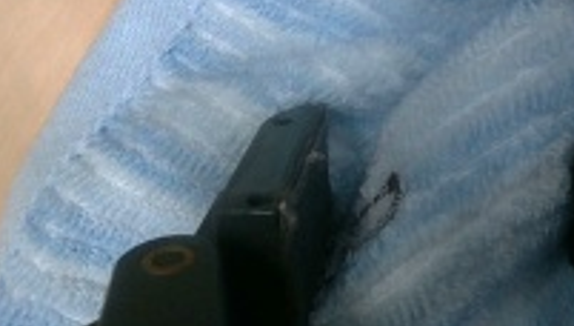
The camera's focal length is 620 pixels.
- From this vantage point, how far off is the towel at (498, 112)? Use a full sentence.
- The depth at the towel at (498, 112) is 3.5 in.
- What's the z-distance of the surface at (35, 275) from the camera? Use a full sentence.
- The surface at (35, 275) lies at roughly 4.1 in from the camera.
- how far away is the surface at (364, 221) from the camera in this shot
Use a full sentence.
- From the viewpoint of this photo, the surface at (364, 221) is 3.7 in away.
